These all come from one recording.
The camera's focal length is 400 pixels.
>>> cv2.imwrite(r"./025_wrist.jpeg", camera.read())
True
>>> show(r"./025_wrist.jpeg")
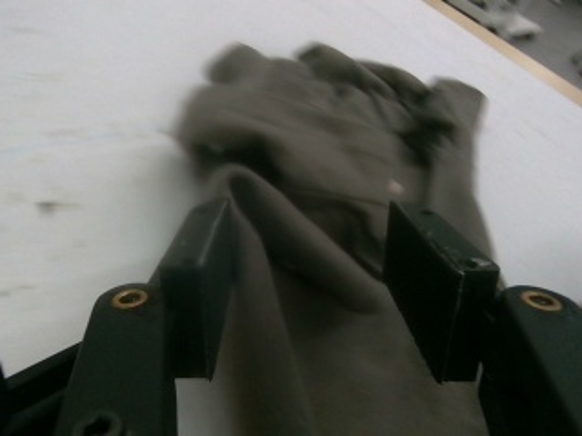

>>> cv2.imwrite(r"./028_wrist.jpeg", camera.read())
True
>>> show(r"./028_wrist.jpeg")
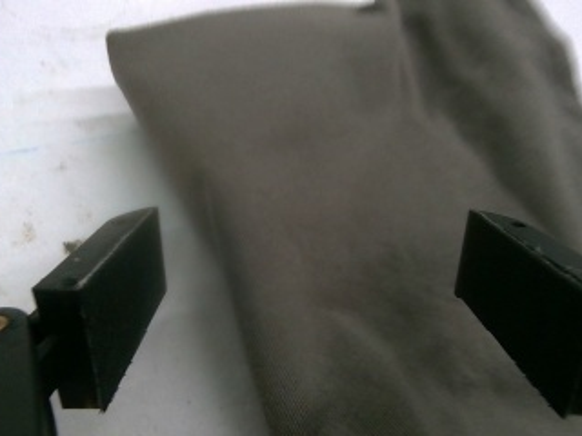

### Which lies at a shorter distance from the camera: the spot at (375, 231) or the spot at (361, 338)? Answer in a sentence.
The spot at (361, 338) is the nearer one.

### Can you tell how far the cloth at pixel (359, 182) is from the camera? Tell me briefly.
0.134 metres from the camera.

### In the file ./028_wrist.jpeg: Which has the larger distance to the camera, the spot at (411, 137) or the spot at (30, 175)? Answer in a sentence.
The spot at (411, 137) is more distant.

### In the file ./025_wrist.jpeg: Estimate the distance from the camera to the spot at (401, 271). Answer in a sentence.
The depth is 0.099 metres.

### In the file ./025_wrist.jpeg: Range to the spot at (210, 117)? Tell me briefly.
About 0.184 metres from the camera.

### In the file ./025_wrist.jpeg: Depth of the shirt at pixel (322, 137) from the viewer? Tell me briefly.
Roughly 0.213 metres from the viewpoint.

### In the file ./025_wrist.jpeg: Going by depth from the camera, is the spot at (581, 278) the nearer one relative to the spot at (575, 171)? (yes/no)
yes

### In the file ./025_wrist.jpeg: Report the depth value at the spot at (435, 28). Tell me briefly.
0.461 metres.

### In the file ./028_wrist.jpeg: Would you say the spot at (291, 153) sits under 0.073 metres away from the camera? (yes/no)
no

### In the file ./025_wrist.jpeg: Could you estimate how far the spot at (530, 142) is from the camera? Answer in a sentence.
The depth is 0.334 metres.

